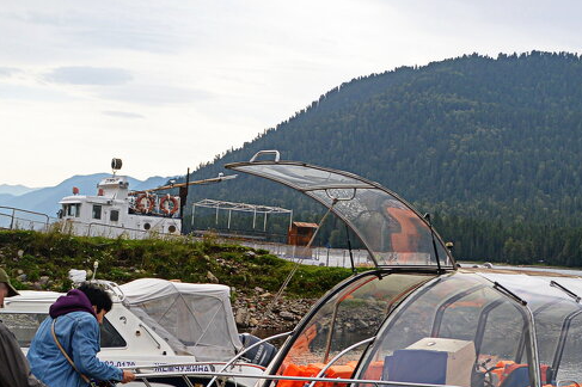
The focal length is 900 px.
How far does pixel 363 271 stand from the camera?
34.9 ft

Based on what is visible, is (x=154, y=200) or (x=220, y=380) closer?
(x=220, y=380)

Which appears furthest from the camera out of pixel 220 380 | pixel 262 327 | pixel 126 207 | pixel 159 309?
pixel 126 207

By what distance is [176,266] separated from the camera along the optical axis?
3722 centimetres

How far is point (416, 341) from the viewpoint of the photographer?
9044mm

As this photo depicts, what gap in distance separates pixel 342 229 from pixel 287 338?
1.47m

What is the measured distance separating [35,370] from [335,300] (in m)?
3.86

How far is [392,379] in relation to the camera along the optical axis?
8.98 metres

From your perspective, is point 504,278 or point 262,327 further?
point 262,327

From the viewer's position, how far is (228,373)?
9520 mm

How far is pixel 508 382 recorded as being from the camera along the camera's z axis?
9.02m

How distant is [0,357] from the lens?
6067mm

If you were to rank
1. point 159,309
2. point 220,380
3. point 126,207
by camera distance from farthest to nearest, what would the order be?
1. point 126,207
2. point 159,309
3. point 220,380

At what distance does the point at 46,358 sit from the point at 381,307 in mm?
3869

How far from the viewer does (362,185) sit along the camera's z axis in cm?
992

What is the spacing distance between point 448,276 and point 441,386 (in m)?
2.02

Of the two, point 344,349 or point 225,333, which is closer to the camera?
point 344,349

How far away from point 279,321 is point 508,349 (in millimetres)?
24262

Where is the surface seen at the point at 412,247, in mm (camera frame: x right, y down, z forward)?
(1422, 632, 10388)

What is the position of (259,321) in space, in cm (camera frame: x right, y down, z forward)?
(-111, 467, 3262)

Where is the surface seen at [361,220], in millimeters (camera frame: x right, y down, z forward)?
(807, 309, 10222)

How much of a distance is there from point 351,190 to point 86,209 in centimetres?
3996

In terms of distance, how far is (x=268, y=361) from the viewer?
11.0 m
